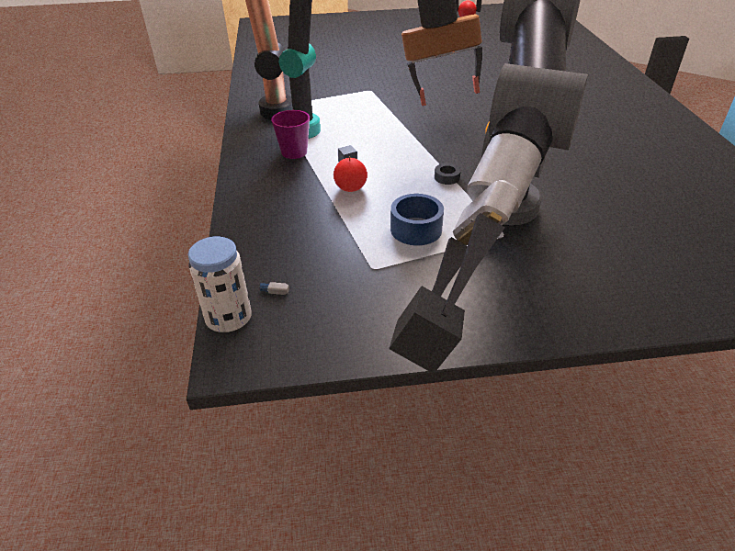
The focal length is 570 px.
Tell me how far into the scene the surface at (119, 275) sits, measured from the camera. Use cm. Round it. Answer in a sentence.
In camera coordinates, the surface at (119, 275) has a depth of 220 cm.
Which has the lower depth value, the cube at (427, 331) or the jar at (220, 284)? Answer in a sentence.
For the cube at (427, 331) versus the jar at (220, 284), closer to the camera is the cube.
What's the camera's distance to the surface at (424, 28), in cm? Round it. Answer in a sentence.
The estimated depth of the surface at (424, 28) from the camera is 107 cm.
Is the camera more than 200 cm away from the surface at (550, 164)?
nope
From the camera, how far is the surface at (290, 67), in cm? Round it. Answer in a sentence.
Measured from the camera, the surface at (290, 67) is 121 cm away.
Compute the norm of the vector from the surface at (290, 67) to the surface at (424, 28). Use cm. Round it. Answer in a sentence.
Taking depth into account, the surface at (290, 67) and the surface at (424, 28) are 31 cm apart.
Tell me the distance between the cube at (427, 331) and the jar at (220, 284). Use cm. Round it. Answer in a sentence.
The segment joining the cube at (427, 331) and the jar at (220, 284) has a length of 33 cm.
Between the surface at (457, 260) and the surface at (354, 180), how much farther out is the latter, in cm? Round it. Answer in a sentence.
Seen from the camera, the surface at (354, 180) lies further off than the surface at (457, 260) by about 39 cm.
